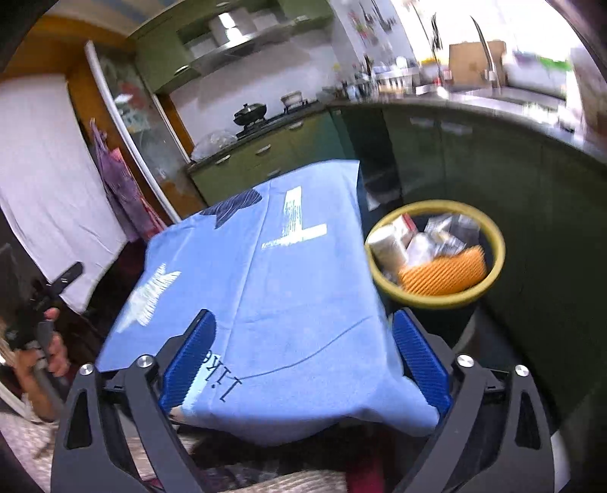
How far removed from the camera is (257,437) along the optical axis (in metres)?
0.188

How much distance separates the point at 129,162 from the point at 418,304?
1606 mm

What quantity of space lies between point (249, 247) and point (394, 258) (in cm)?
25.8

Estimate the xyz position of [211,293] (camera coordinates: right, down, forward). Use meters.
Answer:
(-0.150, 0.072, 0.366)

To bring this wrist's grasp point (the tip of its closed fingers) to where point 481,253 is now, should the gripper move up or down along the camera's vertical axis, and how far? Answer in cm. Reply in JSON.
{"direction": "up", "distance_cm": 3.2}

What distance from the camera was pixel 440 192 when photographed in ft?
2.636

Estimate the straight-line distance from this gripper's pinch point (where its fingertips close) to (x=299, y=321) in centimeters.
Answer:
13.7

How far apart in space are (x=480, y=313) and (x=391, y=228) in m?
0.827

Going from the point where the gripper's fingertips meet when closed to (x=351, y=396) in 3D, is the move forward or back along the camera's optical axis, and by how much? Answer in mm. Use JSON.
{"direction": "forward", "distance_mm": 40}

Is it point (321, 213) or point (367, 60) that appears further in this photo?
point (367, 60)

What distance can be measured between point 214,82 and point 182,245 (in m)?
2.085

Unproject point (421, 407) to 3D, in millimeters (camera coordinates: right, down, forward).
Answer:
(109, 142, 155)

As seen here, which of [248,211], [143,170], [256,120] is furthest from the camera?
[256,120]

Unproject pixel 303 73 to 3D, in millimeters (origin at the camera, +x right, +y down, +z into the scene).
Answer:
(22, -1774, 1842)

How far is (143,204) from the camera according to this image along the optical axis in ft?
3.964

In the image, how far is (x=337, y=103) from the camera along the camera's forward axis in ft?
4.742

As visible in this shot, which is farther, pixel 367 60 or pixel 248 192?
pixel 367 60

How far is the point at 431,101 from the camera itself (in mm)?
571

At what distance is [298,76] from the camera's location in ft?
6.102

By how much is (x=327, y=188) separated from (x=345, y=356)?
36.3 centimetres

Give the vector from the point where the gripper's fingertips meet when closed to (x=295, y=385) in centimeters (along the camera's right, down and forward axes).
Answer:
(-0.6, 9.3, 6.8)

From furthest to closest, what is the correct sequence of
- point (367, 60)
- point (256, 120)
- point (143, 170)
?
1. point (256, 120)
2. point (367, 60)
3. point (143, 170)

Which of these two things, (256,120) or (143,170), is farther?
(256,120)

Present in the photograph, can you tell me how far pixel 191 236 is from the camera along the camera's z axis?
0.616m

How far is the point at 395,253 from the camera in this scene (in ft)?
1.097

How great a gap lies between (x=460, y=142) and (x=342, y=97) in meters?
1.356

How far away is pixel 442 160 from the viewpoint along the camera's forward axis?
684mm
